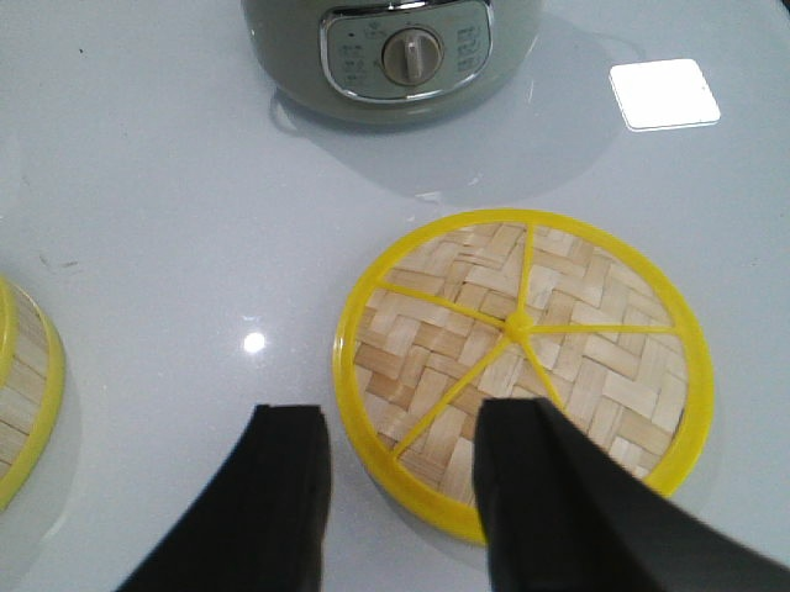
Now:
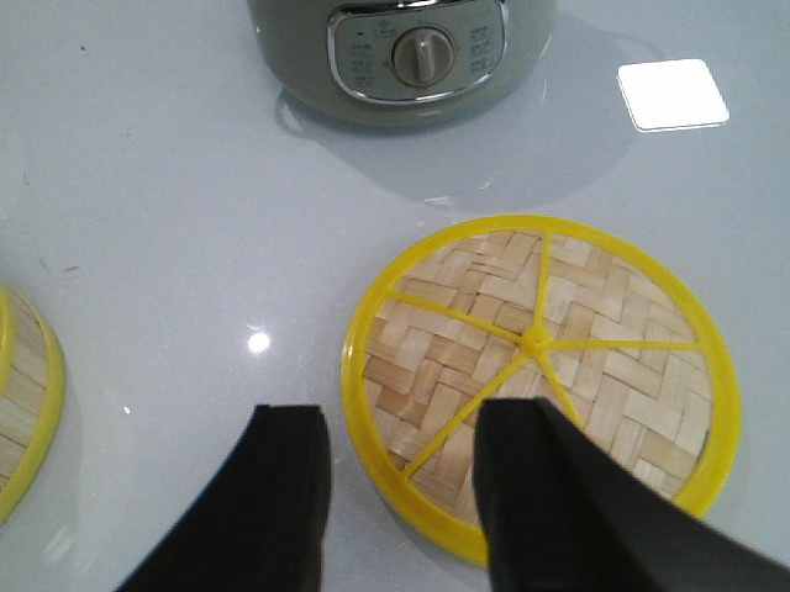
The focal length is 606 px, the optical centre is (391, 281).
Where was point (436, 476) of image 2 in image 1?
[423, 455]
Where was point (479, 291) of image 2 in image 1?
[465, 280]
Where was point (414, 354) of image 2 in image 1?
[402, 341]
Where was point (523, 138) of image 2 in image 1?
[510, 135]
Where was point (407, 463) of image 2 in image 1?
[396, 443]
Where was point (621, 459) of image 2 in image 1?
[599, 438]
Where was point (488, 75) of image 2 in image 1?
[475, 74]
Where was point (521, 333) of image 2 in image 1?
[505, 319]
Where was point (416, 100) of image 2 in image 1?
[406, 98]
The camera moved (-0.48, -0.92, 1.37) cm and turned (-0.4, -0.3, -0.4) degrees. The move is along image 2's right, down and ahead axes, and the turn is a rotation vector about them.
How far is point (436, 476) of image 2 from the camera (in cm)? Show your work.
In image 1: (423, 455)
Lens distortion: small
With the camera's turn undone = (423, 455) rotated by (0.4, 0.3, 0.4) degrees = (425, 451)
Shift in y = 451 - 476 = -25 px
Pixels from centre = 451 - 281 = 170 px
Depth = (focal length · move down - pixels from centre · move ahead) / shift = (606 · (-0.92) - 170 · 1.37) / (-25) = (-557.52 - 232.9) / (-25) = -790.42 / (-25) = 31.6 cm
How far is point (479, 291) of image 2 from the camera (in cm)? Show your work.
In image 1: (465, 280)
Lens distortion: small
With the camera's turn undone = (465, 280) rotated by (0.4, 0.3, 0.4) degrees = (468, 276)
Shift in y = 276 - 291 = -15 px
Pixels from centre = 276 - 281 = -5 px
Depth = (focal length · move down - pixels from centre · move ahead) / shift = (606 · (-0.92) - (-5) · 1.37) / (-15) = (-557.52 - (-6.85)) / (-15) = -550.67 / (-15) = 36.7 cm
